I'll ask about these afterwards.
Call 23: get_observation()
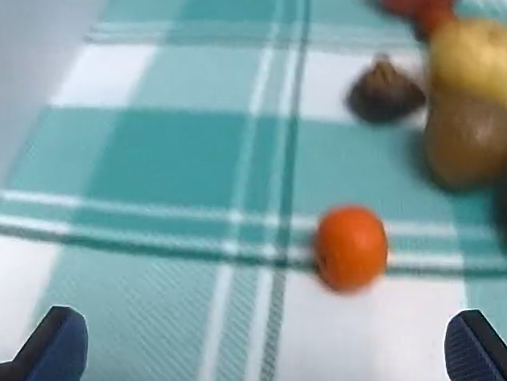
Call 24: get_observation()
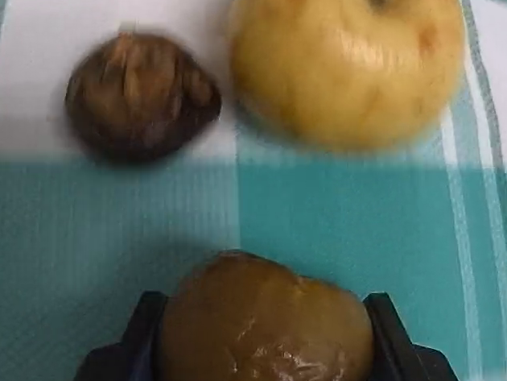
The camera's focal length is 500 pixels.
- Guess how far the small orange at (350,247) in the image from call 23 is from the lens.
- 181 millimetres.
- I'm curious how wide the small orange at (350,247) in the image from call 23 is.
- 29 millimetres.
